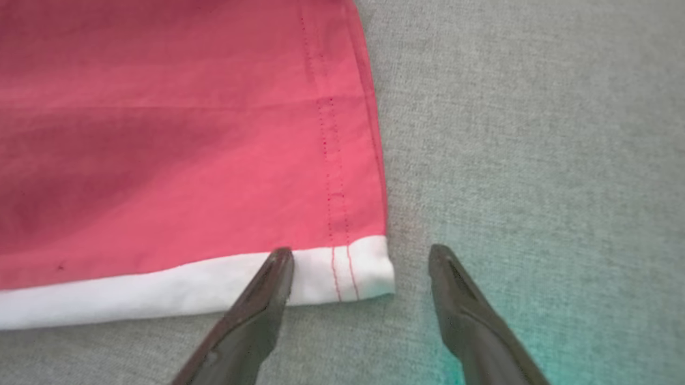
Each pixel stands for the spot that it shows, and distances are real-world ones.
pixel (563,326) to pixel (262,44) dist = 14.4 centimetres
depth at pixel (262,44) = 13.9 centimetres
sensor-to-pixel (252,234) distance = 11.3 centimetres
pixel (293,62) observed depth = 14.0 centimetres
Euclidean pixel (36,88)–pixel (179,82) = 4.7 centimetres
